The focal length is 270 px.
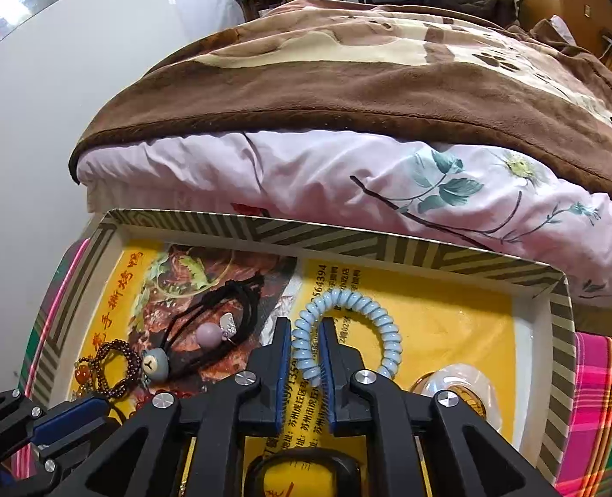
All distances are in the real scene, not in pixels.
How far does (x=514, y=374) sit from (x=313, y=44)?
68.0 cm

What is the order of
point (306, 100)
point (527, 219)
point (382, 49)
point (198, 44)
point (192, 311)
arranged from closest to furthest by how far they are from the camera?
point (192, 311) → point (527, 219) → point (306, 100) → point (382, 49) → point (198, 44)

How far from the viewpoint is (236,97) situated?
0.397 m

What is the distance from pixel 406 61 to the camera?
1.331 feet

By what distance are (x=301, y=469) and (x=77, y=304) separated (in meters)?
0.208

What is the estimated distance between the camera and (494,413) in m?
0.068

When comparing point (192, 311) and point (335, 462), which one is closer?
point (335, 462)

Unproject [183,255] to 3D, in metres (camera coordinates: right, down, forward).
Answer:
(-0.089, 0.005, 0.180)

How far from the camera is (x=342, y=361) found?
8.9 centimetres

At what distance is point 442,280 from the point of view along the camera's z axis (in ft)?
0.424

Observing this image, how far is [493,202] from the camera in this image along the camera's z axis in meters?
0.222

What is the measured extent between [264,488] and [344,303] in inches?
4.24

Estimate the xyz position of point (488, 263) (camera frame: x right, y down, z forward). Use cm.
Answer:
(8.9, 0.6, 10.9)

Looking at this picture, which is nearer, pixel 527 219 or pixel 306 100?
pixel 527 219

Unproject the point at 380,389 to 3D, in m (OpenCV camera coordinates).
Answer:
(0.023, 0.043, 0.072)

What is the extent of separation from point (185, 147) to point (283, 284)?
31.6cm

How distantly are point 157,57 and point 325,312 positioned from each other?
5.555 ft

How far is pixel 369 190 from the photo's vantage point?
0.272 metres

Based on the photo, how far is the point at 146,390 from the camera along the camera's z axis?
0.128 metres

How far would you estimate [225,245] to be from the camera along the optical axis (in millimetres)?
171

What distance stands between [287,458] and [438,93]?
472 millimetres

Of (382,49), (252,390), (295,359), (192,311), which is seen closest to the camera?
(252,390)

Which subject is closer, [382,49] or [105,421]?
[105,421]
